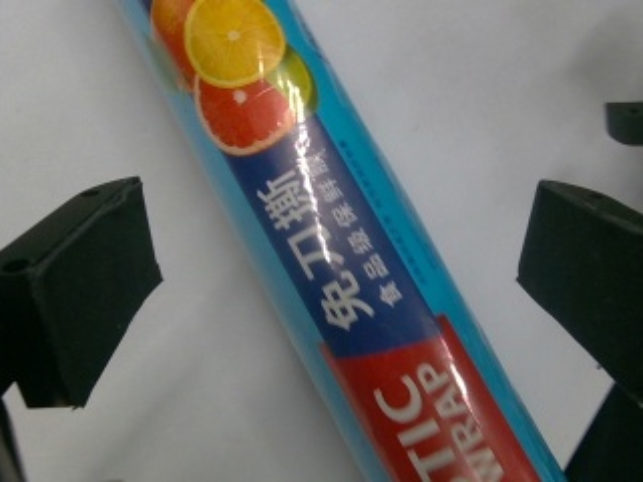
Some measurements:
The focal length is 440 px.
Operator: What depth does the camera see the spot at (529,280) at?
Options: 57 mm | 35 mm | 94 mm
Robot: 94 mm
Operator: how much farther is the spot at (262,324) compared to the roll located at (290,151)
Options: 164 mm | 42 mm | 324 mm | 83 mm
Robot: 42 mm
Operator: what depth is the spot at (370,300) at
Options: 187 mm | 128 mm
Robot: 128 mm
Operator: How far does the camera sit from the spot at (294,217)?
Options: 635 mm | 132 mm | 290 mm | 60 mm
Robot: 132 mm
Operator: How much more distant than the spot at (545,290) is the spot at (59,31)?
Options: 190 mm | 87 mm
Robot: 87 mm
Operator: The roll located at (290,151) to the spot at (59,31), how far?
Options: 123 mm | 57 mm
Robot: 123 mm
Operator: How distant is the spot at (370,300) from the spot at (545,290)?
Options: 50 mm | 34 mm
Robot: 50 mm
